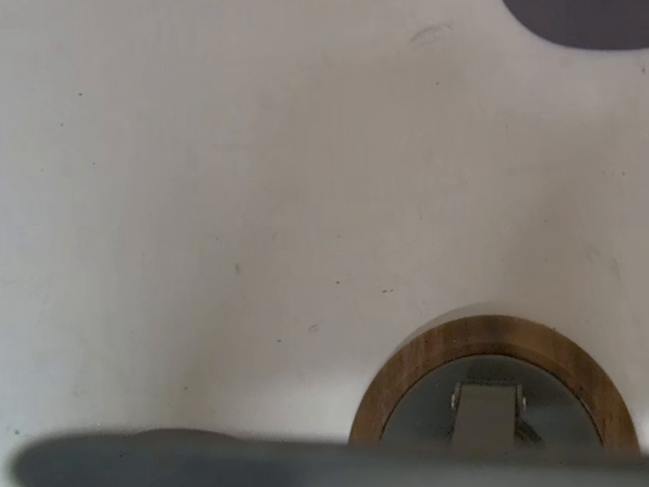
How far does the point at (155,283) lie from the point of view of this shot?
8.0 inches
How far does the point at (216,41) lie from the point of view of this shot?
8.2 inches
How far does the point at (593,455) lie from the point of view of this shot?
1.3 inches
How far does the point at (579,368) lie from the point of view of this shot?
5.6 inches
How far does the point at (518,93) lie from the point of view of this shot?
6.5 inches
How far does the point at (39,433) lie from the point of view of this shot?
8.3 inches
